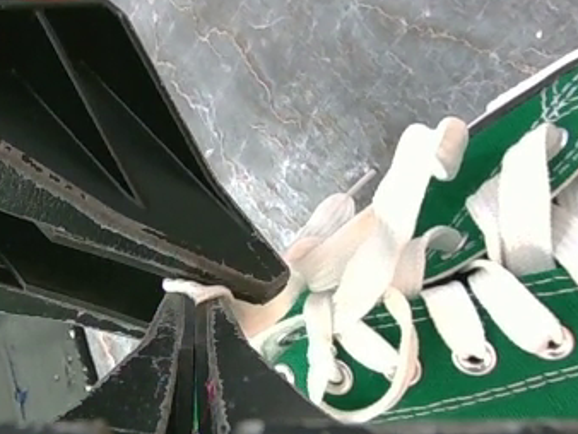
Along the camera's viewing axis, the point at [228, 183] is 28.8 cm out.
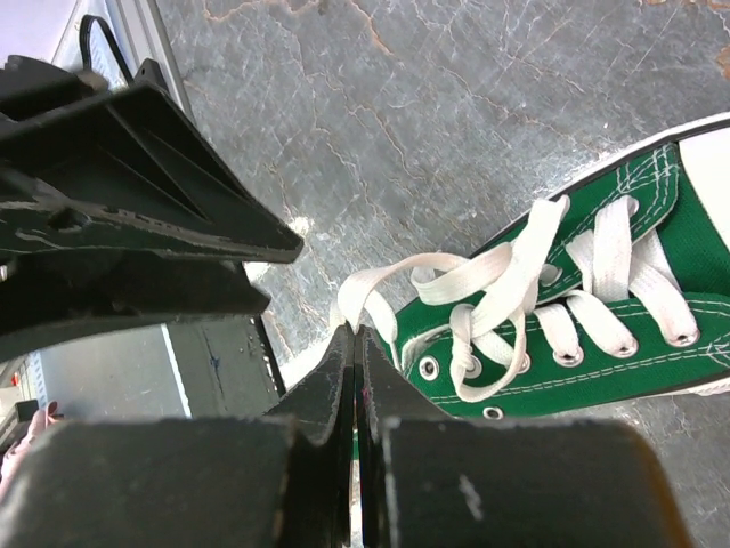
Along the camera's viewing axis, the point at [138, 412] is 45.2 cm out.
